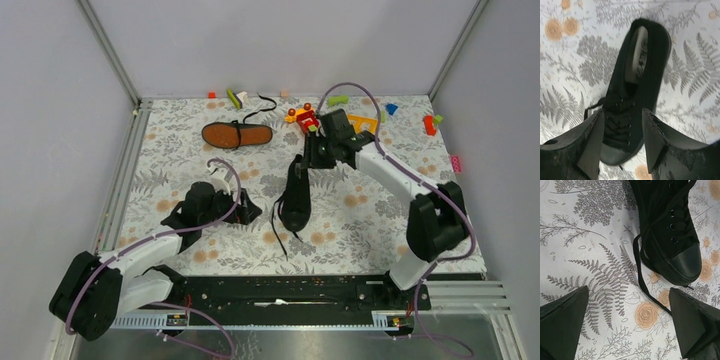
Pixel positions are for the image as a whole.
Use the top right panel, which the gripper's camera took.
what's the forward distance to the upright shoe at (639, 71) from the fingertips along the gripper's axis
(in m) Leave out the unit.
0.105

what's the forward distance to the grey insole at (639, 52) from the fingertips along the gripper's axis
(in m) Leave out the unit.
0.125

